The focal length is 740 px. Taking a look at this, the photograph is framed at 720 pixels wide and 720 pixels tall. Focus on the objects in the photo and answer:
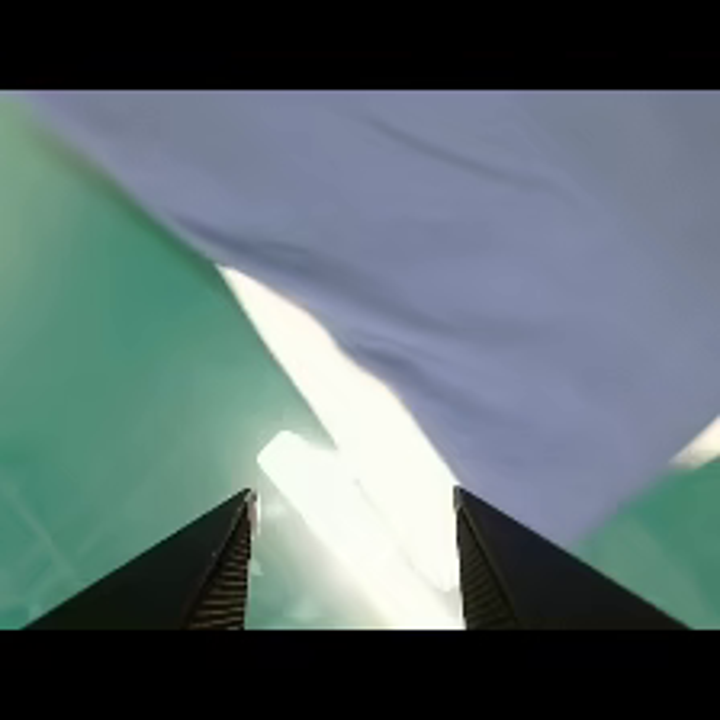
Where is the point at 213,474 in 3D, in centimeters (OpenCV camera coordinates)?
(-5.9, 4.4, 44.0)

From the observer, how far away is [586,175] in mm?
368

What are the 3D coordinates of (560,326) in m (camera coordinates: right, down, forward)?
(0.128, -0.038, 0.380)

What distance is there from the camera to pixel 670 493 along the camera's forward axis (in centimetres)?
37.4

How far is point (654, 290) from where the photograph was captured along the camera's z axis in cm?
36.6

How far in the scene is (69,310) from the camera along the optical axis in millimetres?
443

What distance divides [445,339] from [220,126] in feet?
0.55

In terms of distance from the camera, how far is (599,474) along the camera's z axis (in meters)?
0.38

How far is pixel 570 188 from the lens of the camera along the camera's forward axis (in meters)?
0.37

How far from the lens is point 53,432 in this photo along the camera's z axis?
0.46m

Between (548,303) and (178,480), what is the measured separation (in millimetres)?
235

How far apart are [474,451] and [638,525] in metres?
0.09

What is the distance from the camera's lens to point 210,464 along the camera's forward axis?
0.44m

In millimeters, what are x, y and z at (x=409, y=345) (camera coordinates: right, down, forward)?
(51, -29, 387)

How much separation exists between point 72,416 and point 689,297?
350 mm

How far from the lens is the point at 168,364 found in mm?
435

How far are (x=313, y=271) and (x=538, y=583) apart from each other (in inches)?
11.41

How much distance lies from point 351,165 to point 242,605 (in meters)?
0.29
